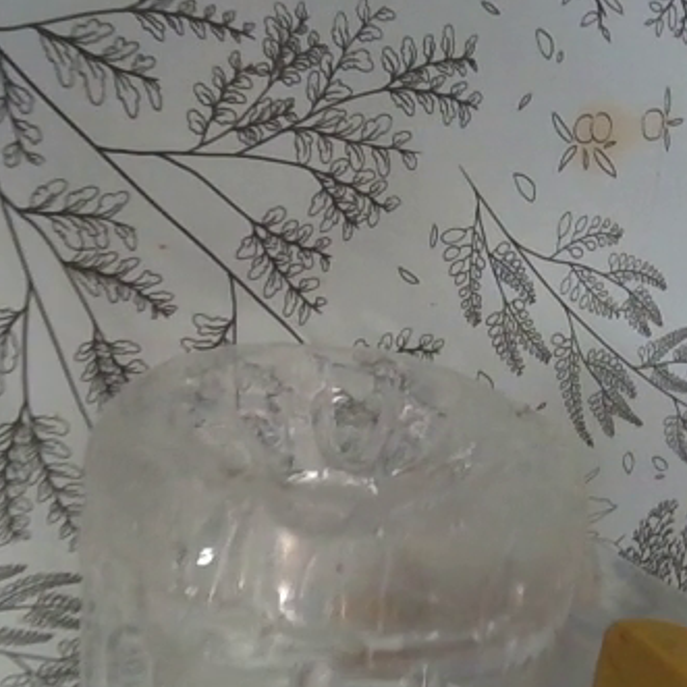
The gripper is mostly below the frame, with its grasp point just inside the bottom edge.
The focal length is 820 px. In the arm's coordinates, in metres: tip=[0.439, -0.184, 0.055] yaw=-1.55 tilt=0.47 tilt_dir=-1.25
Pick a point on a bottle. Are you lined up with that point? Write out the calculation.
Bottle: at (272, 578)
Where the gripper would land: (179, 537)
Error right in the image ≈ 0.012 m
Error up in the image ≈ -0.006 m
Image right, in the arm's axes = (cos(yaw), sin(yaw)) = (cos(-1.55), sin(-1.55)) = (0.021, -1.000)
Image up, in the arm's axes = (-sin(yaw), cos(yaw)) = (1.000, 0.021)
Move = error right · image right + error up · image up = 0.012 · (0.021, -1.000) + (-0.006) · (1.000, 0.021) = (-0.006, -0.012) m
Goal = tip + move = (0.439, -0.184) + (-0.006, -0.012) = (0.433, -0.196) m
Distance to move = √((-0.006)² + (-0.012)²) = 0.013 m
Lined up (within 0.02 m)? 0.013 < 0.02, so yes
